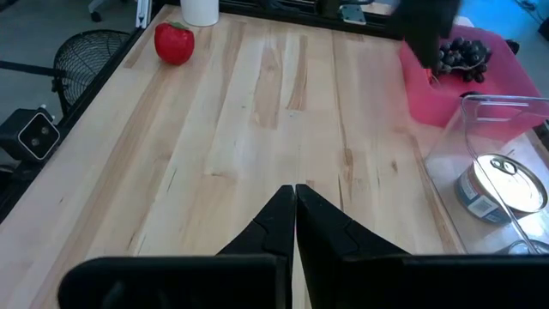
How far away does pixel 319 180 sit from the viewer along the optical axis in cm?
36.6

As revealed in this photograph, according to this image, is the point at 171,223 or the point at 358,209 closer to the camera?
the point at 171,223

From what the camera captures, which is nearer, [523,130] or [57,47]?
[523,130]

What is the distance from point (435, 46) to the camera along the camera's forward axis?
1.069ft

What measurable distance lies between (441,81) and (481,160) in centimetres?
23.8

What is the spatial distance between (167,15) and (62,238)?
18.88 inches

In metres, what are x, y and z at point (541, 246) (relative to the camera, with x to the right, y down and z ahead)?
(0.311, 0.109, 0.320)

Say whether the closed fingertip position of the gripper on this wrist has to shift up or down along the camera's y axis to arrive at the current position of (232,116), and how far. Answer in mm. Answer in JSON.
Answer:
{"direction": "up", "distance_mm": 73}

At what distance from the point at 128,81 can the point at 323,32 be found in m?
0.412

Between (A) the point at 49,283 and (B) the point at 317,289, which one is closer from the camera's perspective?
(B) the point at 317,289

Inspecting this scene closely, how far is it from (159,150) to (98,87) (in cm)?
16.4

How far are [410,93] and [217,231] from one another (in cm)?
39.7

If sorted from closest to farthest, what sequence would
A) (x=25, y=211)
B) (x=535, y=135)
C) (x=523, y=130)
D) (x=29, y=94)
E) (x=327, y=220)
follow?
(x=327, y=220) → (x=25, y=211) → (x=523, y=130) → (x=535, y=135) → (x=29, y=94)

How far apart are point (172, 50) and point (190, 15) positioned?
0.150 metres

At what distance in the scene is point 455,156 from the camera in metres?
0.377

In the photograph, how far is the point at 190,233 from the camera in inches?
11.88

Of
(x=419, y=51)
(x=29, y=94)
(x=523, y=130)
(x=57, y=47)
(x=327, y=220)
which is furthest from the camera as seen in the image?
(x=57, y=47)

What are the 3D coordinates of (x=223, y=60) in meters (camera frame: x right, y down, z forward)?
(-0.089, -0.166, 0.504)

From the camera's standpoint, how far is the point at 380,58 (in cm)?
57.1

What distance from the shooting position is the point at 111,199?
1.033 ft

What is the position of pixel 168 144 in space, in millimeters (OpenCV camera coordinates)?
(-139, -10, 372)

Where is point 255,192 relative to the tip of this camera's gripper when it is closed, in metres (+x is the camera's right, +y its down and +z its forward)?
(-0.032, 0.031, 0.234)

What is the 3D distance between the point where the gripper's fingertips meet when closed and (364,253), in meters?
0.052

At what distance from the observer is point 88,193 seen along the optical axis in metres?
0.316

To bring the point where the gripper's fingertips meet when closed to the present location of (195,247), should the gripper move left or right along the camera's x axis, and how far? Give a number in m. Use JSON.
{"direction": "left", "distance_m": 0.092}

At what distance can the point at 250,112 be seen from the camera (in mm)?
428

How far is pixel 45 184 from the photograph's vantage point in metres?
0.316
